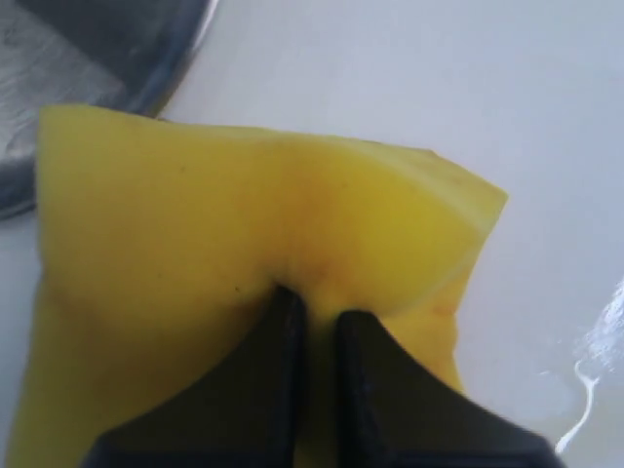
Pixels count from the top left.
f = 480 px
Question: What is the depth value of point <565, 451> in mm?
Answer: Its depth is about 148 millimeters.

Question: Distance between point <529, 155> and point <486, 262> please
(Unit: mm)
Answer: Just about 36 millimeters.

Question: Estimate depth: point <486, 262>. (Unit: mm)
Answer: I'd say 152 millimeters.

